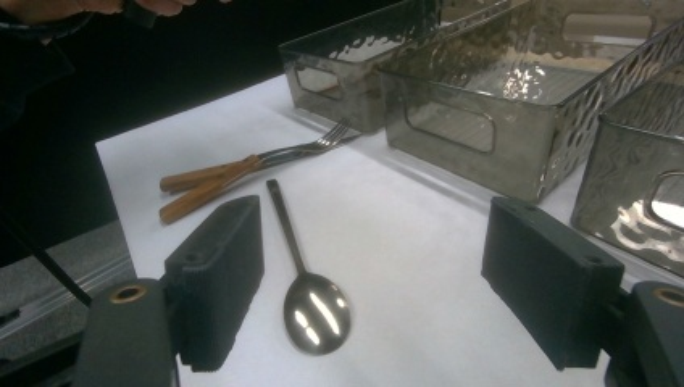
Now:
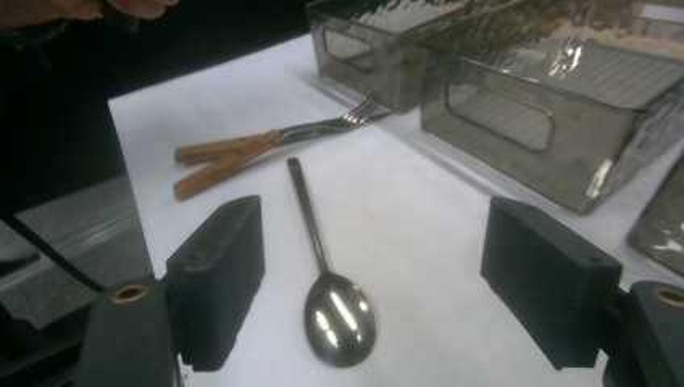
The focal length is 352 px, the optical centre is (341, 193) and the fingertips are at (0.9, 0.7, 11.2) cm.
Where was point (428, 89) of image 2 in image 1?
[391, 110]
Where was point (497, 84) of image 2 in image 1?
[446, 97]
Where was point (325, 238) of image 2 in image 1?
[302, 245]
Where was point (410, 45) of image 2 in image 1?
[371, 72]
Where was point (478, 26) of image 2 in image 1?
[431, 53]
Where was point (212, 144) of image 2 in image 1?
[195, 172]
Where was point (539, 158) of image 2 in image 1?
[490, 160]
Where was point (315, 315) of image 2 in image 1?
[294, 314]
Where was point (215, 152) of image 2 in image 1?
[198, 179]
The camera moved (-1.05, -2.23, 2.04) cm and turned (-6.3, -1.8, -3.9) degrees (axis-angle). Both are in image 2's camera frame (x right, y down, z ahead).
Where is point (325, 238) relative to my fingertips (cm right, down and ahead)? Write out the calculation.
Match in image 1: (302, 245)
Lens distortion: small
With the camera's turn undone = (302, 245) rotated by (6.3, 1.8, 3.9) degrees = (311, 204)
Disparity in y = 204 - 238 = -34 px
Pixels from centre = 204 - 193 = 11 px
Depth = (focal length · move down - pixels from centre · move ahead) / disparity = (352 · (-2.23) - 11 · 2.04) / (-34) = (-784.96 - 22.44) / (-34) = -807.4 / (-34) = 23.7 cm
Right of the camera = (x - centre x) · depth / focal length = (325 - 341) · 23.7 / 352 = -1.1 cm
Down from the camera = (y - centre y) · depth / focal length = (238 - 193) · 23.7 / 352 = 3.0 cm
Offset = (right, down, depth) - fingertips = (-1.1, 3.0, 23.7) - (0.9, 0.7, 11.2) = (-2.0, 2.3, 12.5) cm
Between the fingers? no
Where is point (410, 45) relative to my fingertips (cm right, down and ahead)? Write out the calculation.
Match in image 1: (371, 72)
Lens distortion: small, but the parallax is too slight for a reliable depth
Estimated depth ≈ 29.4 cm
Right of the camera = (x - centre x) · depth / focal length = (410 - 341) · 29.4 / 352 = 5.8 cm
Down from the camera = (y - centre y) · depth / focal length = (45 - 193) · 29.4 / 352 = -12.4 cm
Offset = (right, down, depth) - fingertips = (5.8, -12.4, 29.4) - (0.9, 0.7, 11.2) = (4.9, -13.1, 18.2) cm
Between the fingers? no
